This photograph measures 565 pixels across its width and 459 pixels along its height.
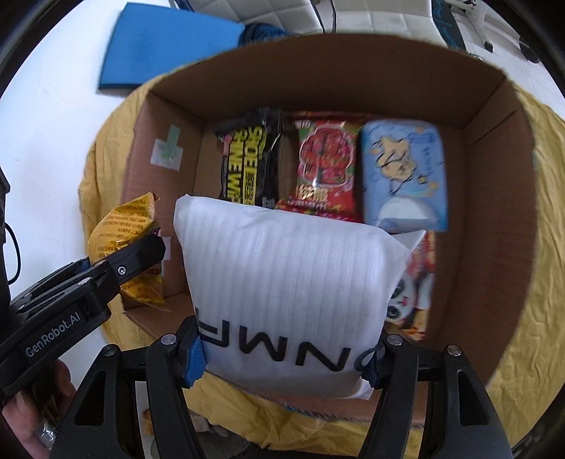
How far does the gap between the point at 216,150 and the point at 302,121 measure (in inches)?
4.70

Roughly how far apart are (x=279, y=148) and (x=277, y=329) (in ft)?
0.600

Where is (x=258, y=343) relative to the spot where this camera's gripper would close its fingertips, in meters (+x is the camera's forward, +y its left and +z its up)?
(-0.055, 0.009, -0.002)

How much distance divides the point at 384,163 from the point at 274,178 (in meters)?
0.107

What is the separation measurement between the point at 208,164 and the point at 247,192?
3.25 inches

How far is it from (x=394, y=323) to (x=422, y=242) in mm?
62

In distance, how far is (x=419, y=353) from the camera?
0.066 m

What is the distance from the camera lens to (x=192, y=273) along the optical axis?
0.263ft

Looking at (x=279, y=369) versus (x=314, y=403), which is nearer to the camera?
(x=279, y=369)

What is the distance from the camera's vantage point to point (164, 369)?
56 mm

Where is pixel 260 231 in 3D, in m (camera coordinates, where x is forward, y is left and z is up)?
(0.077, 0.007, 0.003)

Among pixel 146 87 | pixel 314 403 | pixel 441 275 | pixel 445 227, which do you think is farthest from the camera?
pixel 146 87

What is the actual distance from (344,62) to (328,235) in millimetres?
143

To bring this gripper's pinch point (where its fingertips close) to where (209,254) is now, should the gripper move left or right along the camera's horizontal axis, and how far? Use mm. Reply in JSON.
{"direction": "left", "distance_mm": 27}

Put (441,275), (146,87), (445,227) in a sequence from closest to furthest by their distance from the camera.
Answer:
1. (445,227)
2. (441,275)
3. (146,87)

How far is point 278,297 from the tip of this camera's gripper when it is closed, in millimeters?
60

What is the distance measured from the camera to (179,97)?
7.34 inches

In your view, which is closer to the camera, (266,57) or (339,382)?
(339,382)

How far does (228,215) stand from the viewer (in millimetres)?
81

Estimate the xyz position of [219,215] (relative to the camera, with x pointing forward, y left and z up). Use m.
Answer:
(0.081, 0.023, 0.009)

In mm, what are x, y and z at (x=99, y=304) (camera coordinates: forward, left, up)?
(58, 68, -24)

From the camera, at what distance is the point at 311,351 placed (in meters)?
0.072

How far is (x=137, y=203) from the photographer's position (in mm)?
112

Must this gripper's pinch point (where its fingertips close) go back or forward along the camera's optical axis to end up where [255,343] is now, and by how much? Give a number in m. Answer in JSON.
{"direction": "back", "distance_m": 0.054}

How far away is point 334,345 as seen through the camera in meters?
0.070

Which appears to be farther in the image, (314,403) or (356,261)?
(314,403)

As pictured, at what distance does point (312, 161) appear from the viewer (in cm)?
18.1
